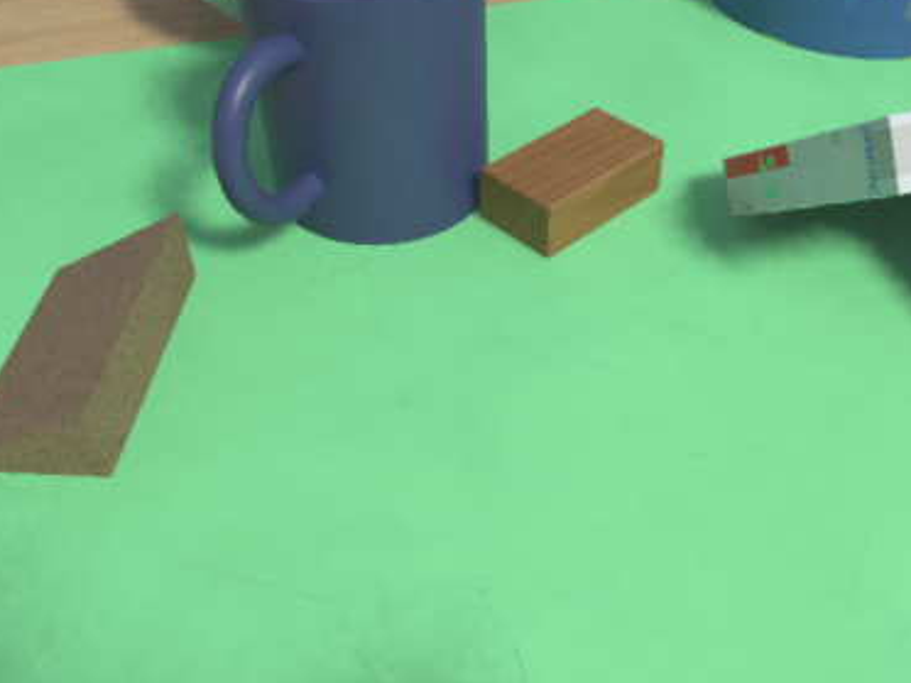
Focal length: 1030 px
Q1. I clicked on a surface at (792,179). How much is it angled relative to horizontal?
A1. 90 deg

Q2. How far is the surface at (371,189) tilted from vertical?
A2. 0 deg

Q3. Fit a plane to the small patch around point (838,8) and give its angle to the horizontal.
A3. 86 deg

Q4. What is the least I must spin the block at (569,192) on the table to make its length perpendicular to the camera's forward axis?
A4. 42 deg

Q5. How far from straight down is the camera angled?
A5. 48 deg

